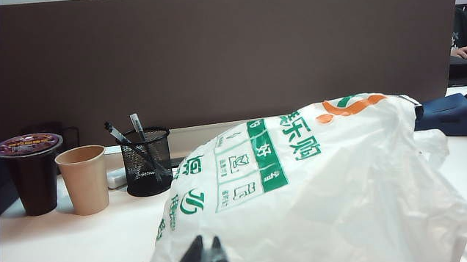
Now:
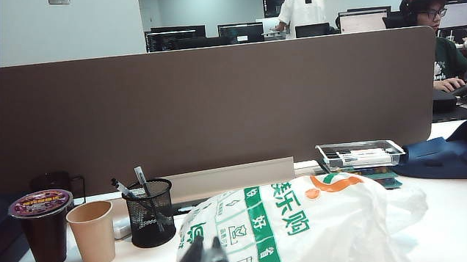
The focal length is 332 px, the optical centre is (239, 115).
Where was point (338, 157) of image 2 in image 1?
hidden
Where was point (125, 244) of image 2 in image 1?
[119, 193]
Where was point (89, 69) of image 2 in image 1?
[82, 11]
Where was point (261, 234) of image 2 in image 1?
[265, 161]
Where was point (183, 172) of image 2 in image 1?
[182, 126]
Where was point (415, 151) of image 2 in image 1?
[431, 107]
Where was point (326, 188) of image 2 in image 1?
[340, 112]
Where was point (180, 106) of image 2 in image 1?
[179, 55]
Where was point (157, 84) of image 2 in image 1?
[155, 30]
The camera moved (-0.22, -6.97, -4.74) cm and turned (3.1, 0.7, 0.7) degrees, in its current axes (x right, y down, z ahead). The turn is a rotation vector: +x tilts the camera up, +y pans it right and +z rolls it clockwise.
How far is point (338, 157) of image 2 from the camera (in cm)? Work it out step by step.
Match in image 1: hidden, so can't triangulate
Depth: about 77.0 cm
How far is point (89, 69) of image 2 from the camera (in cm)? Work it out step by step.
Match in image 1: (82, 11)
Lens distortion: small
Without the rotation = (82, 11) rotated by (-3.1, -0.7, -0.7) degrees = (78, 32)
Shift in y = 32 - 69 = -37 px
Pixels from centre = 32 - 115 = -83 px
Depth = (focal length * move down - pixels from centre * move ahead) / shift = (332 * (-6.97) - (-83) * (-4.74)) / (-37) = (-2314.04 - 393.42) / (-37) = -2707.46 / (-37) = 73.2 cm
